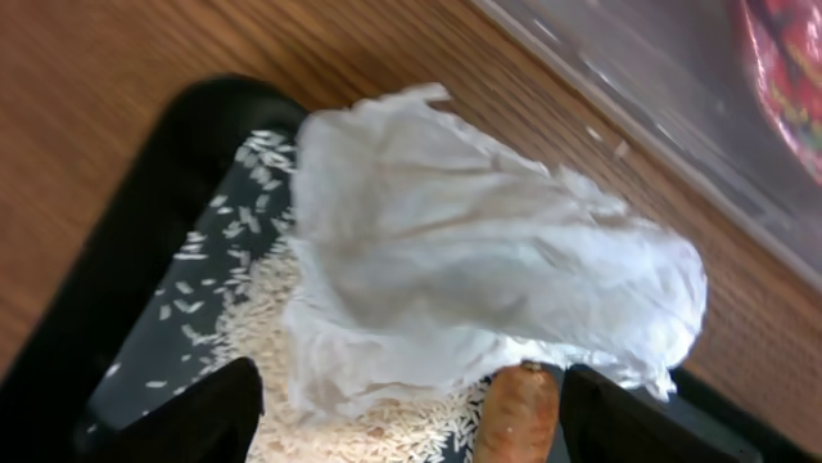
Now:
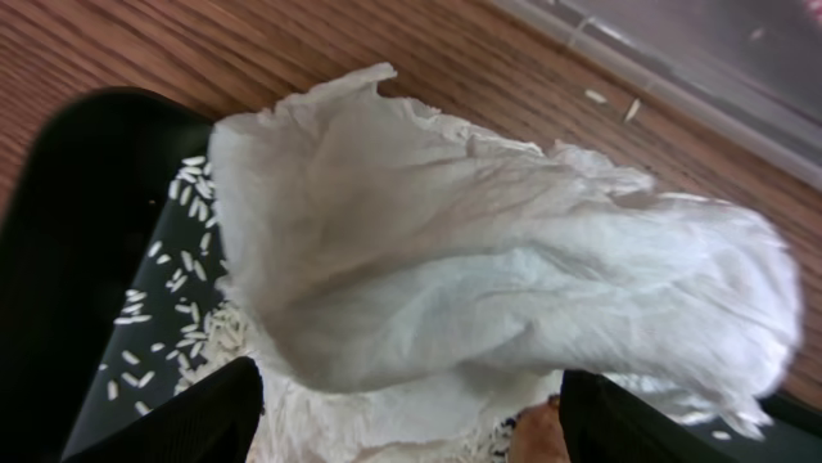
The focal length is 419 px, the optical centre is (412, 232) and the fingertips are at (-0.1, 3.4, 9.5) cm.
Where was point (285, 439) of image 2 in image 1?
[310, 368]
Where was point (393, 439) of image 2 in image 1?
[397, 379]
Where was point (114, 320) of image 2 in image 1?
[173, 255]
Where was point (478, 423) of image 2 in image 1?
[464, 375]
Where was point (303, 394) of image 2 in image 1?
[329, 335]
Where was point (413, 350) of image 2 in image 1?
[432, 307]
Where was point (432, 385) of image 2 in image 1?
[435, 339]
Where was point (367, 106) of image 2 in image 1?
[423, 117]
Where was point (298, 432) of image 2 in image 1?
[321, 365]
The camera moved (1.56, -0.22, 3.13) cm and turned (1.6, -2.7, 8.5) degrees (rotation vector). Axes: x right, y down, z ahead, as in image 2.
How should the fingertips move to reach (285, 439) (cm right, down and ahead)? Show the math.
In image 1: (310, 368)
Lens distortion: small
Corrected for the turn = (310, 368) rotated by (-1.6, 2.7, -8.5) degrees = (352, 392)
Shift in x = 352 − 285 = 67 px
Pixels from centre = 352 − 412 = -60 px
Depth = (focal length × move right − pixels from centre × move ahead) ÷ shift = (419 × 1.56 − (-60) × 3.13) ÷ 67 = (653.64 − (-187.8)) ÷ 67 = 841.44 ÷ 67 = 12.6 cm
Right of the camera = (x − centre x) × depth ÷ focal length = (285 − 412) × 12.6 ÷ 419 = -3.8 cm
Down from the camera = (y − centre y) × depth ÷ focal length = (439 − 232) × 12.6 ÷ 419 = 6.2 cm
Offset = (right, down, depth) − fingertips = (-3.8, 6.2, 12.6) − (-0.1, 3.4, 9.5) = (-3.7, 2.8, 3.1) cm
Is that point where the fingertips would close? no
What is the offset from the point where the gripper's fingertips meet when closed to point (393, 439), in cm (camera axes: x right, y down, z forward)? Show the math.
In image 1: (397, 379)
Lens distortion: small
Corrected for the turn = (397, 379) rotated by (-1.6, 2.7, -8.5) degrees = (440, 391)
Shift in y = 391 − 439 = -48 px
Pixels from centre = 391 − 232 = 159 px
Depth = (focal length × move down − pixels from centre × move ahead) ÷ shift = (419 × (-0.22) − 159 × 3.13) ÷ (-48) = (-92.18 − 497.67) ÷ (-48) = -589.85 ÷ (-48) = 12.3 cm
Right of the camera = (x − centre x) × depth ÷ focal length = (393 − 412) × 12.3 ÷ 419 = -0.6 cm
Down from the camera = (y − centre y) × depth ÷ focal length = (439 − 232) × 12.3 ÷ 419 = 6.1 cm
Offset = (right, down, depth) − fingertips = (-0.6, 6.1, 12.3) − (-0.1, 3.4, 9.5) = (-0.5, 2.7, 2.8) cm
Is that point where the fingertips would close? no
